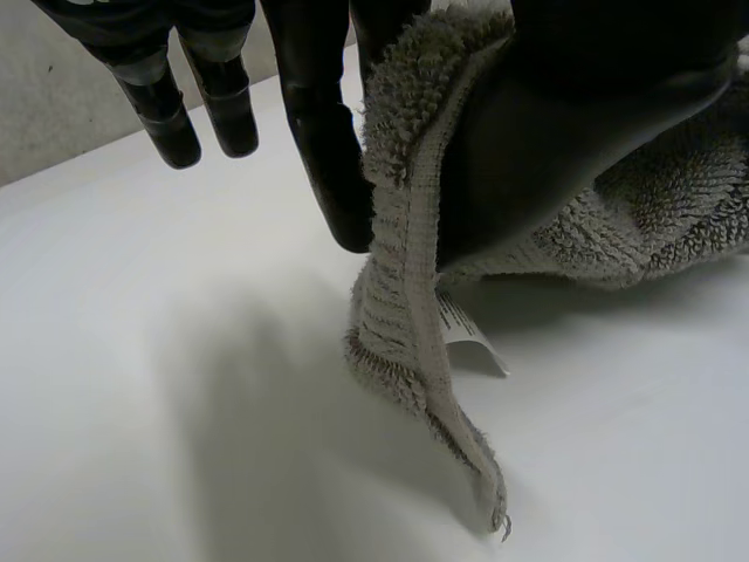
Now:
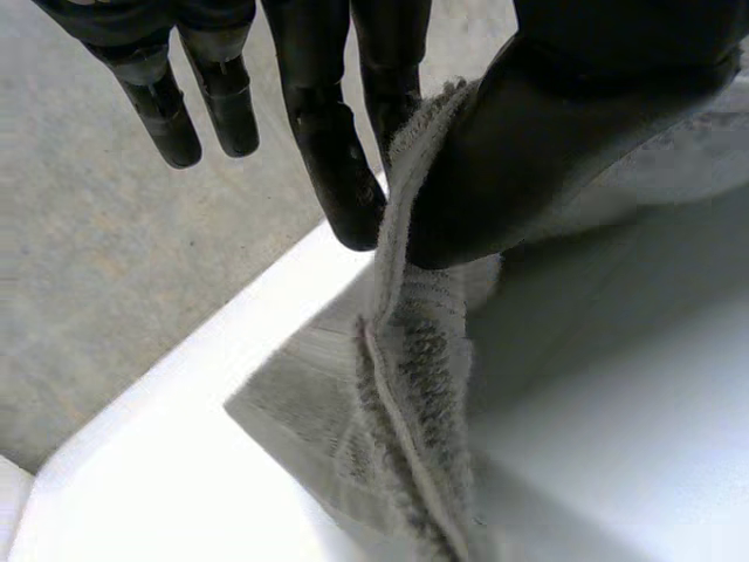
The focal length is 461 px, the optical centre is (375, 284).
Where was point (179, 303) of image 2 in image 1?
[20, 135]
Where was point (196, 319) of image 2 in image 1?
[39, 160]
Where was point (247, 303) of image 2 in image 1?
[107, 160]
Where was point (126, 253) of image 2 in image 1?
out of view
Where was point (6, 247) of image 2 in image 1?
out of view
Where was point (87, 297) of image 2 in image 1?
out of view
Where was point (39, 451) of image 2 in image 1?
out of view
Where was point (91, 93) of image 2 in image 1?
out of view
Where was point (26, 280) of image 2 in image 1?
out of view
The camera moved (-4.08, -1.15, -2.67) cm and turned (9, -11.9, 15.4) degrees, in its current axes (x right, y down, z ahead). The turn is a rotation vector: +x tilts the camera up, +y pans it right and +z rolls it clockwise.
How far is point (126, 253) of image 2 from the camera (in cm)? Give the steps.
Match in image 1: out of view, so can't triangulate
Depth: about 63.2 cm
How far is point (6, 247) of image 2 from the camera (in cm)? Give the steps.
Match in image 1: out of view, so can't triangulate
Depth: about 56.8 cm
